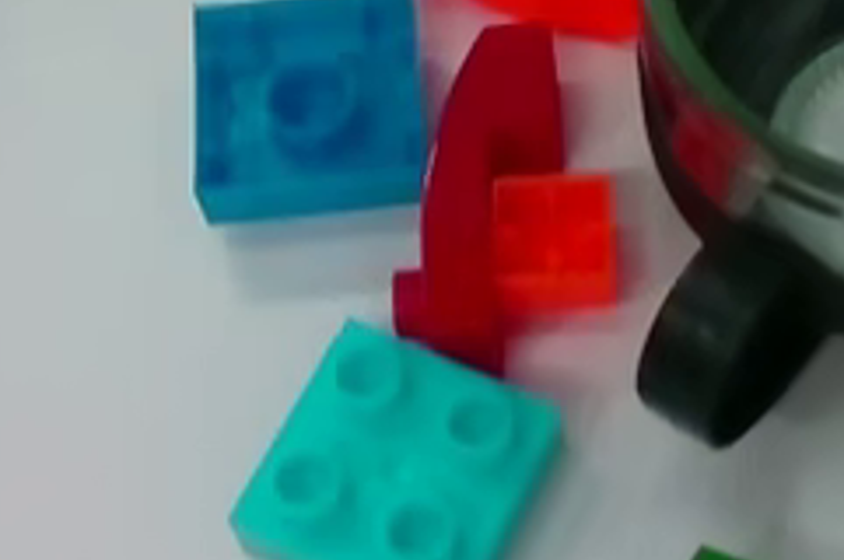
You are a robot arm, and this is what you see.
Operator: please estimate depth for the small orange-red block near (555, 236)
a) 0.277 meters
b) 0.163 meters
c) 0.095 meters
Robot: a
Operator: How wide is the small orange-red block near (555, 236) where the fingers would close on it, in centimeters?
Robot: 1.6 centimeters
